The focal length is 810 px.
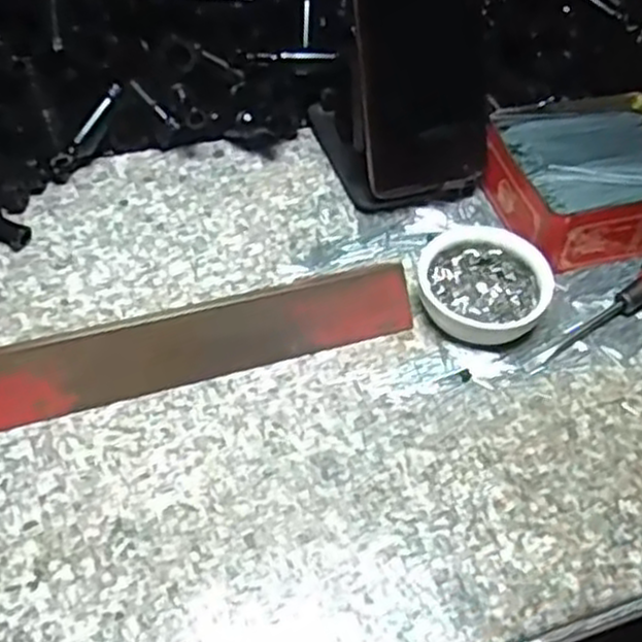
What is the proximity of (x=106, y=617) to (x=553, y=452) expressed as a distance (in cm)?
21.5

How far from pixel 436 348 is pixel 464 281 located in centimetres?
4.7

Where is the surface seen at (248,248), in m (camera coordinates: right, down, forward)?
(-0.042, -0.042, 0.479)

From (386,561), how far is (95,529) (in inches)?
5.01

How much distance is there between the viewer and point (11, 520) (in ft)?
1.203

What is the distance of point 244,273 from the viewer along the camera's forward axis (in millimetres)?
467

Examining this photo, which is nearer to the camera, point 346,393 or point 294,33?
point 346,393

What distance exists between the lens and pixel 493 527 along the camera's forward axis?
1.216ft

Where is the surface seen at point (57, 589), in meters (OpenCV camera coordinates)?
(-0.108, 0.110, 0.348)

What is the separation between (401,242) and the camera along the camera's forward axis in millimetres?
486

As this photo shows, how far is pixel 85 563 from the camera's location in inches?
14.00

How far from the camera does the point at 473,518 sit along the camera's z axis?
1.223 ft

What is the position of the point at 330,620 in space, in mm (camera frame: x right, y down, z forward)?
(4, 124, 342)

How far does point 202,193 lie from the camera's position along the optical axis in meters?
0.507

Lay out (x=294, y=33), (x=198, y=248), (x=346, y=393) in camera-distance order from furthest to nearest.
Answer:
(x=294, y=33), (x=198, y=248), (x=346, y=393)

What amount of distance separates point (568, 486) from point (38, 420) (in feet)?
0.833

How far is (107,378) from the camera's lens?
0.406 m

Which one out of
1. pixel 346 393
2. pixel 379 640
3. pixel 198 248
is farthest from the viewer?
pixel 198 248

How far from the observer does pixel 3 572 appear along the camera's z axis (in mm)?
353

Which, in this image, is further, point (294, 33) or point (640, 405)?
point (294, 33)

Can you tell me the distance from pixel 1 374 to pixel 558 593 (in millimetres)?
272

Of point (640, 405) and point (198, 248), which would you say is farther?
point (198, 248)

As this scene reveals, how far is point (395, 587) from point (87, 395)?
0.565 ft
